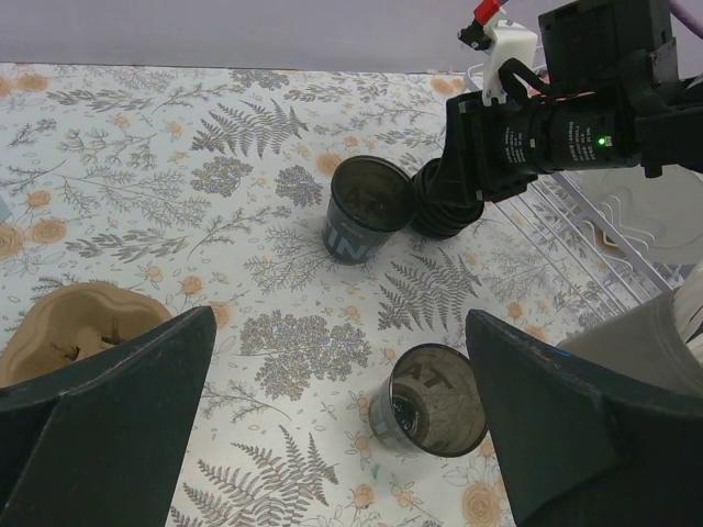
- How far must the jaws travel forward to reach the level of the black cup @ [375, 197]?
- Close to 26.6 cm.
- Need to know: does aligning with the black cup @ [375, 197] require a leftward move of the jaws?
- No.
